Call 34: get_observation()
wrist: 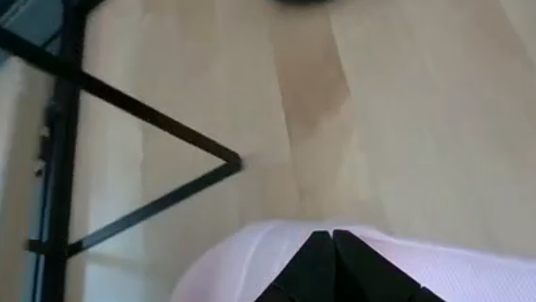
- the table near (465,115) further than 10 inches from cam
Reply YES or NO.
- NO
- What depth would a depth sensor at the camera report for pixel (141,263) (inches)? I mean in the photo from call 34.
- about 13.0 inches
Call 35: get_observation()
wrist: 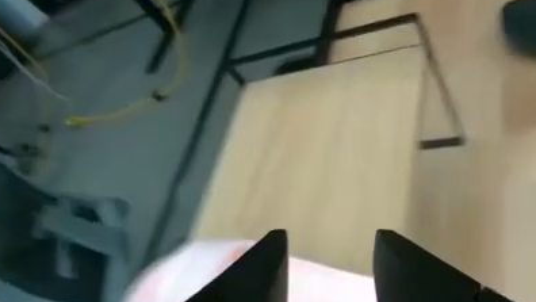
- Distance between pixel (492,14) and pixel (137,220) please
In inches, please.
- about 74.1 inches
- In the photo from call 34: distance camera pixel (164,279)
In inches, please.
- about 12.1 inches
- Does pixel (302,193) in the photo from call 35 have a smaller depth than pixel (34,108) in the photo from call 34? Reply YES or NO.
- NO
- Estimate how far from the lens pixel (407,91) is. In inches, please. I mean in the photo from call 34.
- about 9.6 inches
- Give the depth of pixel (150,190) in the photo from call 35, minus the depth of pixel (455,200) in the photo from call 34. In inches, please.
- 78.4 inches
